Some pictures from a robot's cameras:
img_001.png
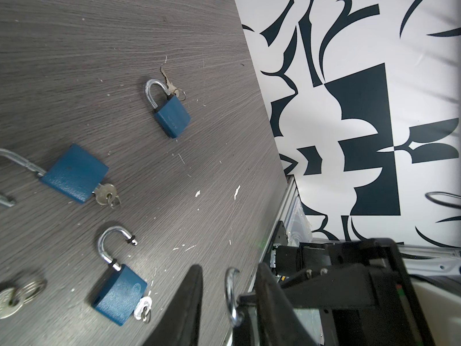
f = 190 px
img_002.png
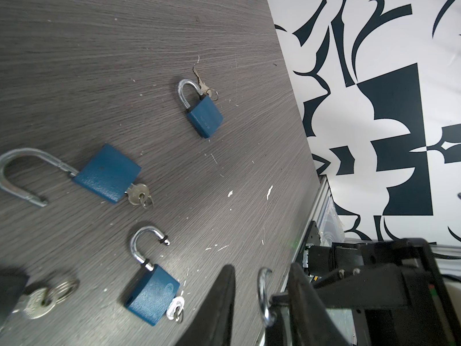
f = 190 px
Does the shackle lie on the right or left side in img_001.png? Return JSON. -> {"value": "left"}
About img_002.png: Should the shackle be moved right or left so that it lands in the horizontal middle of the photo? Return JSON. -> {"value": "right"}
